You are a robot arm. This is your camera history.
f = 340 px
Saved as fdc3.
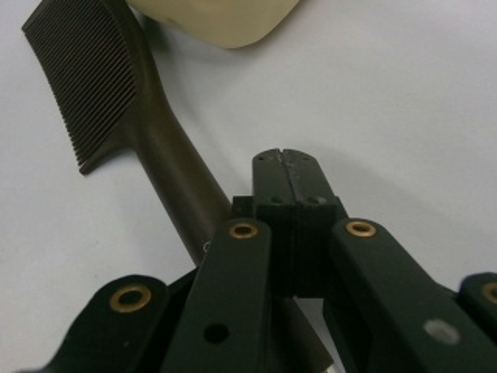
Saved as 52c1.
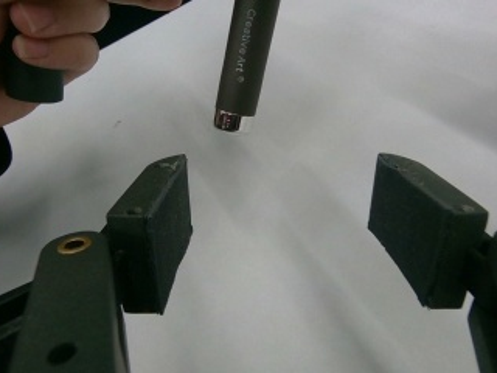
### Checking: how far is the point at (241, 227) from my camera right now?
19.0 cm.

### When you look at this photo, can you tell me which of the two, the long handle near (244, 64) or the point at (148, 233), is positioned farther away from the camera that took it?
The long handle near (244, 64).

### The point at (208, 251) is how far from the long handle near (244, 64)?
10.1 cm.

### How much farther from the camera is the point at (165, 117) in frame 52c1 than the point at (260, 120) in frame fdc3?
14.8 cm.

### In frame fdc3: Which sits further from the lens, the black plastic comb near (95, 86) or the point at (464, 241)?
The black plastic comb near (95, 86).

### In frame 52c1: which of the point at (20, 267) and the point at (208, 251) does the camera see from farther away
The point at (20, 267).

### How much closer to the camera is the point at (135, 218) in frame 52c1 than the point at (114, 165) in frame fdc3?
6.1 cm.

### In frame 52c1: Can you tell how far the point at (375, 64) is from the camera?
24.4 cm.

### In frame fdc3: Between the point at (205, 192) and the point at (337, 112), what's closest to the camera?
The point at (205, 192).

